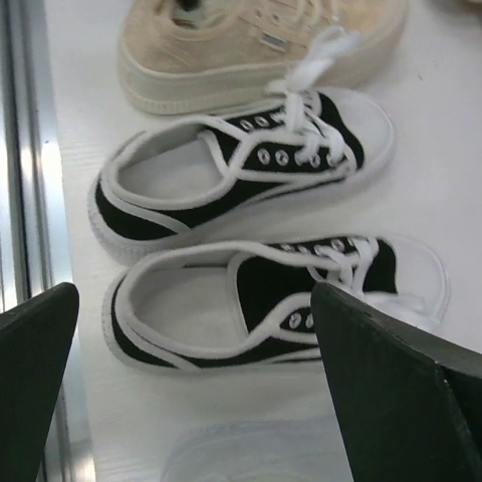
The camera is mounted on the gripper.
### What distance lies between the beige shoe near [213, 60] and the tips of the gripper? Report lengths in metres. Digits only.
0.210

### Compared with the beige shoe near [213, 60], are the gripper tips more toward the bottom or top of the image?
bottom

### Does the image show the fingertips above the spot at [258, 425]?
yes

